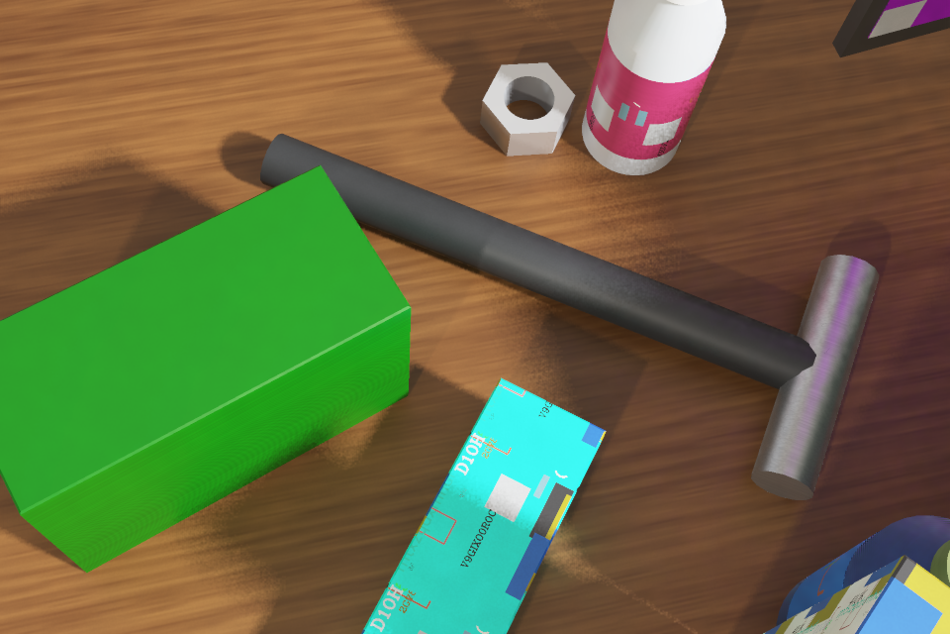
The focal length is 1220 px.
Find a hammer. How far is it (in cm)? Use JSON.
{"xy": [636, 303], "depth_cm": 53.6}
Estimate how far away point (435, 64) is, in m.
0.61
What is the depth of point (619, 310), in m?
0.54
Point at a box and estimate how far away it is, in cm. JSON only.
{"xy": [197, 369], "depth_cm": 43.3}
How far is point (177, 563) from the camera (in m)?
0.50
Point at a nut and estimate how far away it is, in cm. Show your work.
Pixel: (533, 89)
Edge pixels: (505, 151), (548, 64)
Size in pixels = sqrt((548 - 505)^2 + (151 - 64)^2) = 97 px
Actual size: about 4.7 cm
Depth = focal length * actual size / size in pixels = 1220 * 4.7 / 97 = 59.1 cm
